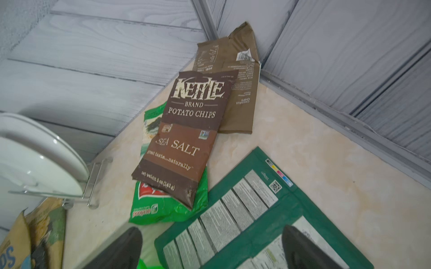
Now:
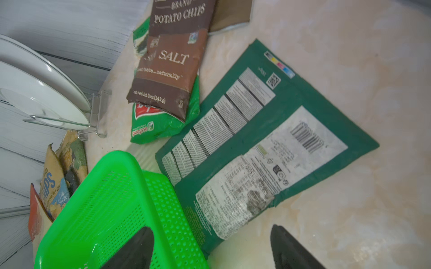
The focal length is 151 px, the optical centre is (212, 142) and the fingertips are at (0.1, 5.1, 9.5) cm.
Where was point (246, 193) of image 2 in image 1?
out of view
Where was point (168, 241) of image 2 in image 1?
out of view
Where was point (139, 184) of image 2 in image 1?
out of view
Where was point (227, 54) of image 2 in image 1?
[232, 151]
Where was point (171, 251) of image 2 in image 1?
out of view
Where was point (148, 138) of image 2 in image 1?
[150, 220]
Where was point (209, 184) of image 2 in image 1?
out of view
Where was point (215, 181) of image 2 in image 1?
out of view
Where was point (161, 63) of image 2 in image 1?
[173, 152]
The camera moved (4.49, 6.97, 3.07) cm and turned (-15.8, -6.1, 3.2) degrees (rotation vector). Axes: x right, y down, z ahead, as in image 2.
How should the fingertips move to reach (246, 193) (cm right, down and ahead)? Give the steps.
In image 1: out of view, so can't triangulate
Depth by eye ≈ 19.3 cm
Right of the camera ≈ 4.4 cm
Down from the camera ≈ 6.0 cm
From the fingertips = (right, down, depth) - fingertips = (4.4, 6.0, 19.3) - (0.1, 5.1, 9.5) = (4.3, 0.9, 9.8) cm
Between the fingers? no
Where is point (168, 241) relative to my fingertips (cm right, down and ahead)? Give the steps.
In image 1: out of view, so can't triangulate
Depth by eye ≈ 15.9 cm
Right of the camera ≈ -4.7 cm
Down from the camera ≈ 9.6 cm
From the fingertips = (right, down, depth) - fingertips = (-4.7, 9.6, 15.9) - (0.1, 5.1, 9.5) = (-4.8, 4.5, 6.4) cm
Between the fingers? no
